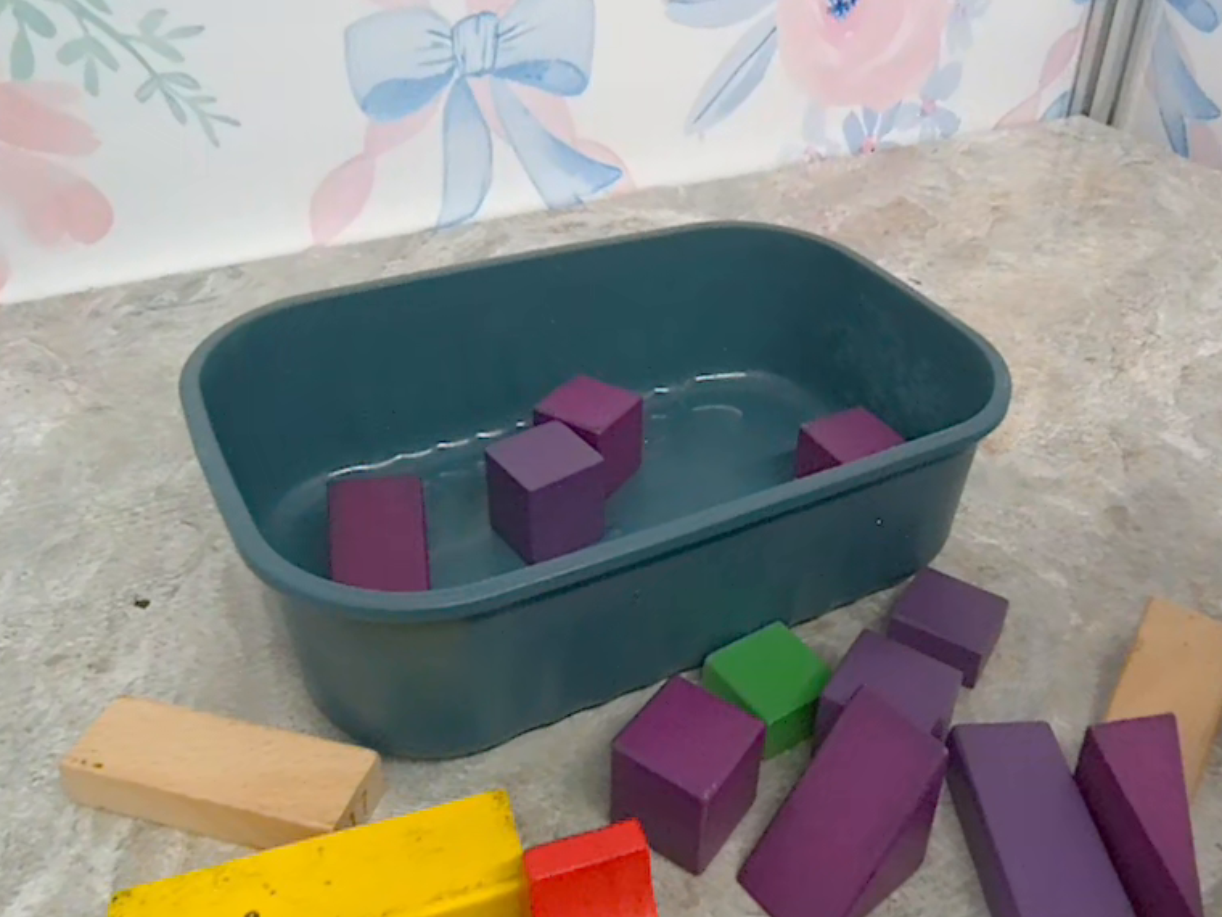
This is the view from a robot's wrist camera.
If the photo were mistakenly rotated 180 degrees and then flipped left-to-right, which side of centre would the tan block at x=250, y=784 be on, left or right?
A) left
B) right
A) left
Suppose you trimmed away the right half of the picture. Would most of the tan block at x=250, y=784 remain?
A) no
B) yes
B) yes
